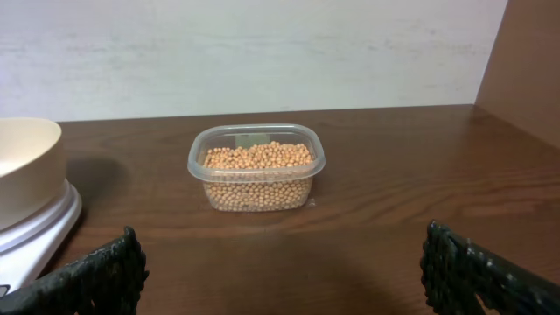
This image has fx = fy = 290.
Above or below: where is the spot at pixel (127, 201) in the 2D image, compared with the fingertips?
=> Above
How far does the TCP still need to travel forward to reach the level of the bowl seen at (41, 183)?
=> Around 16.8 cm
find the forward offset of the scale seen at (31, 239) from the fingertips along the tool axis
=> Around 14.9 cm
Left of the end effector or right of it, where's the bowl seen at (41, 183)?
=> Left
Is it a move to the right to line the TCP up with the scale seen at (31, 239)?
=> No
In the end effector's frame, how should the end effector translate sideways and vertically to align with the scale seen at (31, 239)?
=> 24.8 cm to the left / 12.3 cm down
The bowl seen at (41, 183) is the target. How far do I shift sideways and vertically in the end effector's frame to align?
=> 23.4 cm to the left / 6.9 cm down
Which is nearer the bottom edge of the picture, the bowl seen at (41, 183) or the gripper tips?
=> The gripper tips
